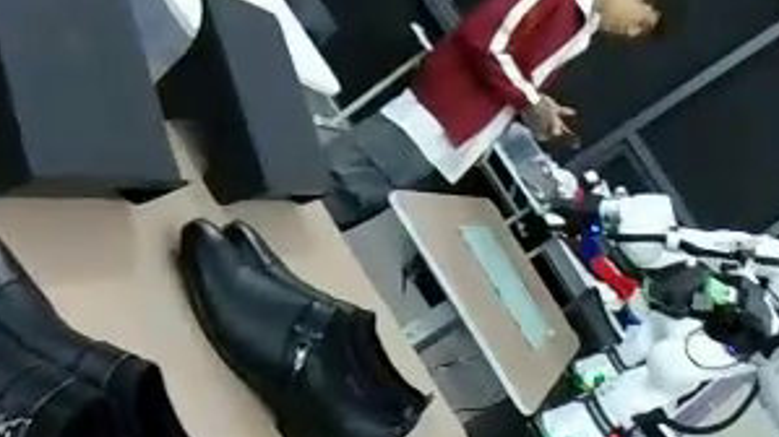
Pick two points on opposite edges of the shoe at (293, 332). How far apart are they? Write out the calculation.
Real span ≈ 10.4 cm
Edges: (238, 375), (331, 304)
Apparent span = √((331 - 238)² + (375 - 304)²) = 117 px
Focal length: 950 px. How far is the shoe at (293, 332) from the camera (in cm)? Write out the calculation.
Depth = focal length × real span / apparent span = 950 × 10.4 / 117 = 84.4 cm
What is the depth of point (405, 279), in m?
2.32
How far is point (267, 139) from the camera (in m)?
1.02
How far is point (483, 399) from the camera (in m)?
2.17
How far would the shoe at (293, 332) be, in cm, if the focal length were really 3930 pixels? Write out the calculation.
Depth = focal length × real span / apparent span = 3930 × 10.4 / 117 = 349.3 cm
